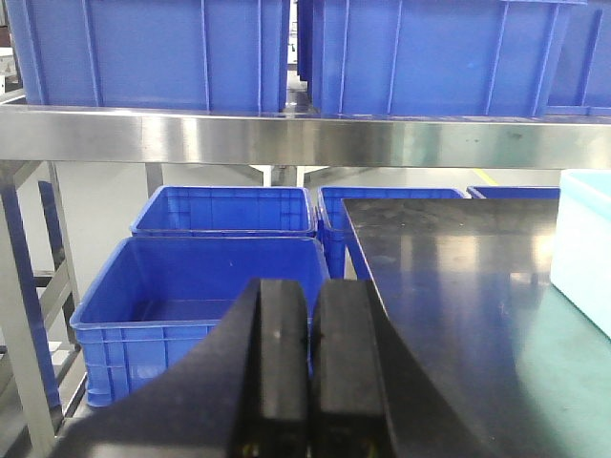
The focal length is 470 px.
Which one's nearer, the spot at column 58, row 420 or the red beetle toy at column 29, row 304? I can't tell, because I don't see any red beetle toy.
Point to a blue floor crate. column 191, row 305
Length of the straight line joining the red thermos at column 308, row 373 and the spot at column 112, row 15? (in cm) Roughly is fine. No red thermos in view, so I can't say.
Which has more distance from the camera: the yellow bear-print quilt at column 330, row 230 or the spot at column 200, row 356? I don't see the yellow bear-print quilt anywhere in the frame.
Distance of the spot at column 393, row 296 relative to the spot at column 281, row 75? (in cm) Roughly is fine. distance from the spot at column 281, row 75 to the spot at column 393, row 296 is roughly 34 cm
